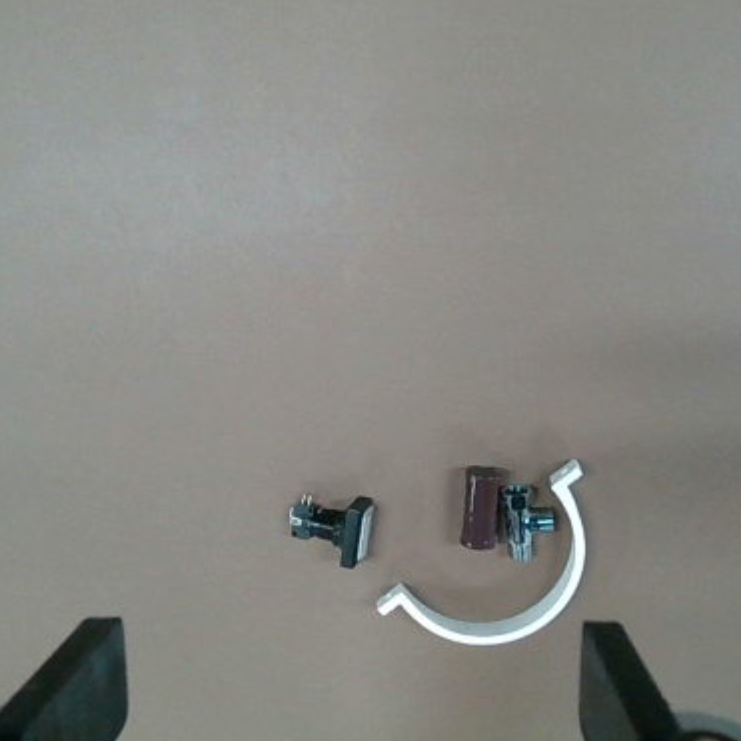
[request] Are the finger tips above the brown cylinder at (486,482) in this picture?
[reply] no
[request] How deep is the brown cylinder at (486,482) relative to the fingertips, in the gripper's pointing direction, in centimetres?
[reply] 43.0 centimetres
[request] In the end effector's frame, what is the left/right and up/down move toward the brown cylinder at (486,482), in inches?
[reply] 2.9 inches right and 2.4 inches down
